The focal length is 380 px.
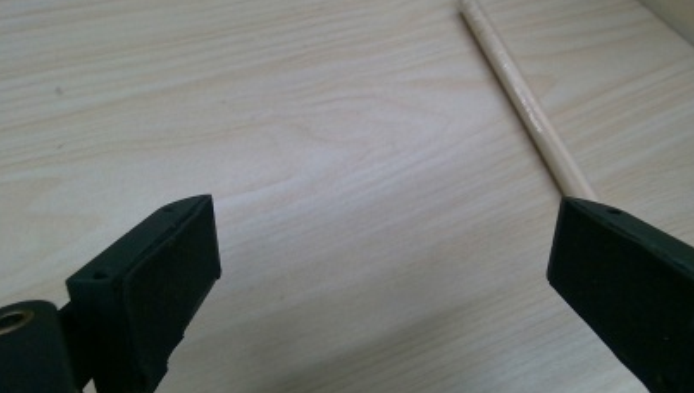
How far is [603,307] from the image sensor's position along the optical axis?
0.250 feet

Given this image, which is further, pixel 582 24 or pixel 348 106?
pixel 582 24

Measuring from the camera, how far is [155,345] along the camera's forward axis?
2.62 inches

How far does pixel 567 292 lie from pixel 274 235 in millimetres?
91

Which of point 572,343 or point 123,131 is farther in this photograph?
point 123,131

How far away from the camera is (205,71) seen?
0.165 meters

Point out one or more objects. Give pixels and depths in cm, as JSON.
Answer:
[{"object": "stick", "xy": [524, 104], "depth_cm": 15.9}]

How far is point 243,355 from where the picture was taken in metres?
0.117

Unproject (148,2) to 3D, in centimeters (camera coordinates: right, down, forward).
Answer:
(-9.8, -9.6, 18.3)

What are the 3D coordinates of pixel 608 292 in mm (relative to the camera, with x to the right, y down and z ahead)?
(53, 19, 75)

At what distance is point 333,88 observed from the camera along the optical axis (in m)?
0.163

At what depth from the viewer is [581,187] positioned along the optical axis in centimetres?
14.3

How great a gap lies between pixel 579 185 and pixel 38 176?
0.207 metres

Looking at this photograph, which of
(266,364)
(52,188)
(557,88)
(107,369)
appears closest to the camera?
(107,369)

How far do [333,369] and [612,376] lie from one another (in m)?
0.088

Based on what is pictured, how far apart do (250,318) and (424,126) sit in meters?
0.100

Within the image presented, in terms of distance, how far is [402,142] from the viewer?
152mm

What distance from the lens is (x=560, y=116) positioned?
0.161 meters
